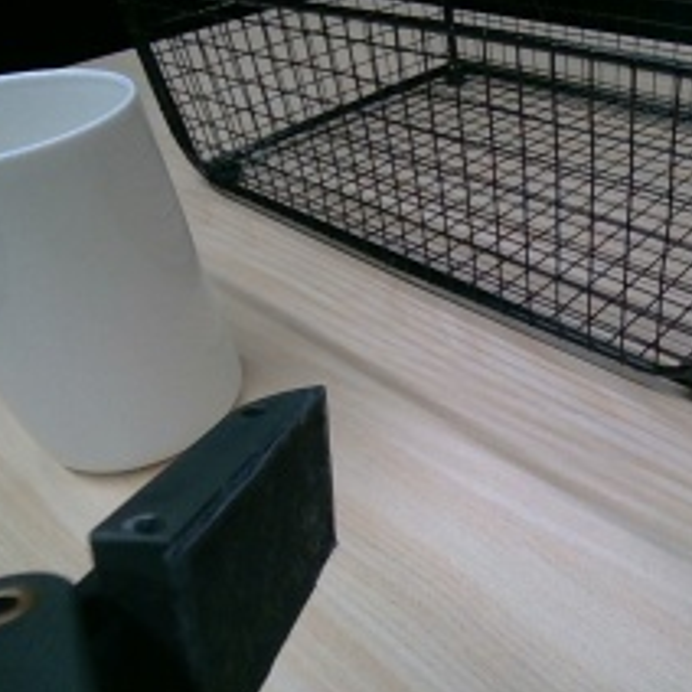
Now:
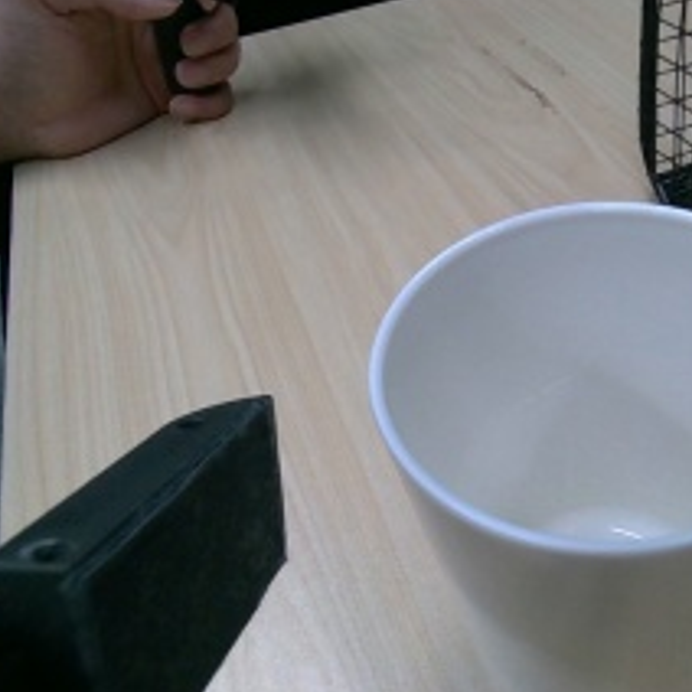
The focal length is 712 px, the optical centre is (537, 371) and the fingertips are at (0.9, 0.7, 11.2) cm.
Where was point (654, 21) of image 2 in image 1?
[146, 39]
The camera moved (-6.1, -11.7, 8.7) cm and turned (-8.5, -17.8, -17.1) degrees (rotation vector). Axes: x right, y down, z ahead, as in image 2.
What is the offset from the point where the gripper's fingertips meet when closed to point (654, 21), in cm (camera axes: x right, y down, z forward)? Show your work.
Match in image 1: (146, 39)
Lens distortion: small
With the camera's turn undone = (146, 39) rotated by (8.5, 17.8, 17.1) degrees = (499, -131)
Parallax in x = 499 − 654 = -155 px
Pixels from centre = 499 − 537 = -38 px
Depth = (focal length × move right − pixels from centre × move ahead) / parallax = (712 × (-6.1) − (-38) × 8.7) / (-155) = (-4343.2 − (-330.6)) / (-155) = -4012.6 / (-155) = 25.9 cm
Right of the camera = (x − centre x) × depth / focal length = (654 − 537) × 25.9 / 712 = 4.3 cm
Down from the camera = (y − centre y) × depth / focal length = (21 − 371) × 25.9 / 712 = -12.7 cm
From the fingertips = (right, down, depth) − fingertips = (4.3, -12.7, 25.9) − (0.9, 0.7, 11.2) = (3.4, -13.4, 14.7) cm
Would closing now pinch that exact spot? no
